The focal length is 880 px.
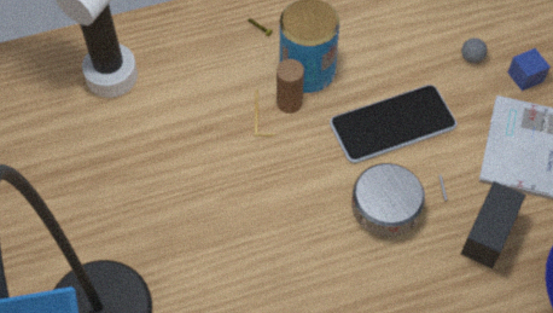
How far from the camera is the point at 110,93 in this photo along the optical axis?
1.138 m

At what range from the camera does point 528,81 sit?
3.722 ft

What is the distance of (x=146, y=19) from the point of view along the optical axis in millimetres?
1215

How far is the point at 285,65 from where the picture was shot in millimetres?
1085

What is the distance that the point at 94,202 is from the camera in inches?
42.17

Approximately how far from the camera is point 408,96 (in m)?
1.138

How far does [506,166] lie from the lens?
1083 millimetres

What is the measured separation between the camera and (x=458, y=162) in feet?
3.601

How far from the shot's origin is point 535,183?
107.1cm
